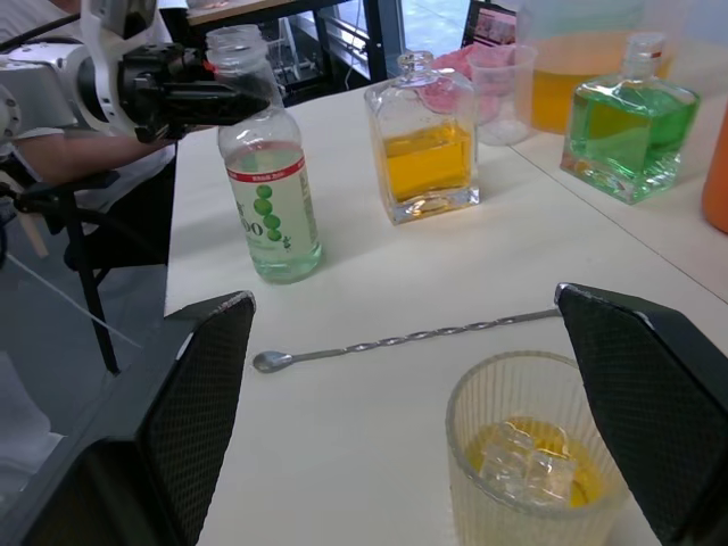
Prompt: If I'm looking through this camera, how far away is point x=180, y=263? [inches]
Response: 16.9

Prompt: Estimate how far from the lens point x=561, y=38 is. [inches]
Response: 18.3

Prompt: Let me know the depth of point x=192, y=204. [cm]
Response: 51.6

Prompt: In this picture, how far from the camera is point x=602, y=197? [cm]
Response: 41.8

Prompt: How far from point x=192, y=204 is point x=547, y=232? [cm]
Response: 38.3

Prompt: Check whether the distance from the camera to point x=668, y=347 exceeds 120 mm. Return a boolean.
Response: False

